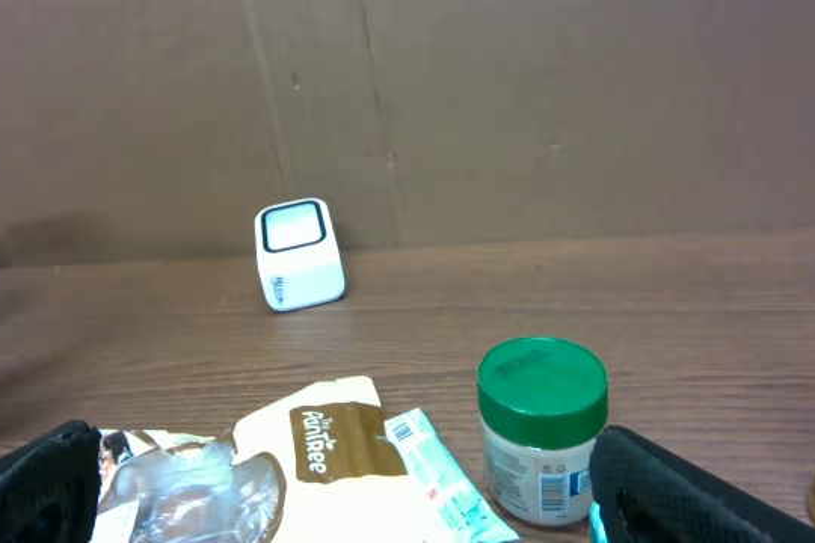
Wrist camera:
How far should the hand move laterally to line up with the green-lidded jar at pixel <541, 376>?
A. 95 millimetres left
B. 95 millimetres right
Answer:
B.
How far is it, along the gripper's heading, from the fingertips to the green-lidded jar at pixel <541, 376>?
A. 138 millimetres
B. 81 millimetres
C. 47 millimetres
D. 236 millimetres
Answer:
A.
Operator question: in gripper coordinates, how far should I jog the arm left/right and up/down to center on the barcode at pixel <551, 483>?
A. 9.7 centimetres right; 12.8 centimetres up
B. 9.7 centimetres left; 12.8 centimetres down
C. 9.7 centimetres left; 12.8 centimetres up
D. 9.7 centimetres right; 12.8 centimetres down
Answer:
D.
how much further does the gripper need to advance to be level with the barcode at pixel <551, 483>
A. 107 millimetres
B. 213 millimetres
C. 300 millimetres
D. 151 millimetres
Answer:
A.
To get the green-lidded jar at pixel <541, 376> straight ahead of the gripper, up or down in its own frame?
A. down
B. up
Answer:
A.
